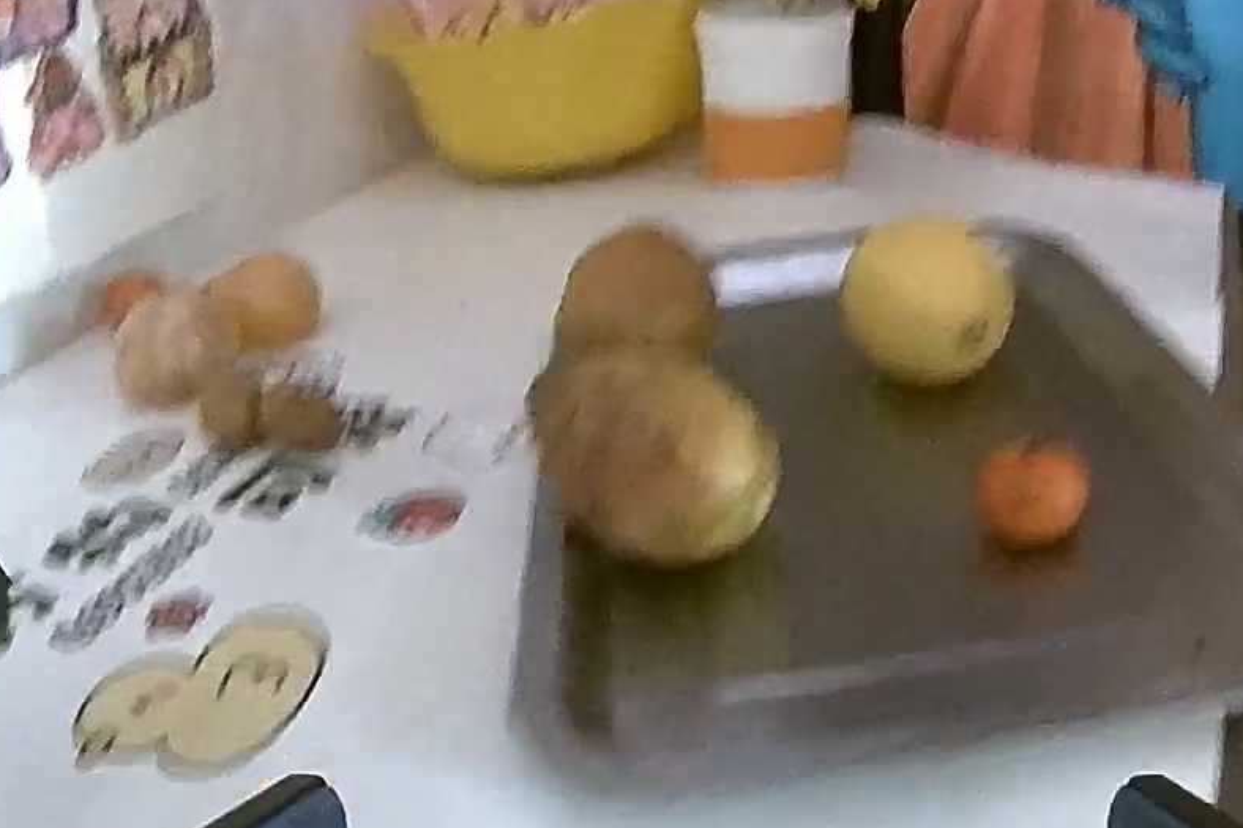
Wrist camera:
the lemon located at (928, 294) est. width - 5.8 centimetres
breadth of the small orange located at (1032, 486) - 3.0 centimetres
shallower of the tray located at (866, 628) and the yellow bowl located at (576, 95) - the tray
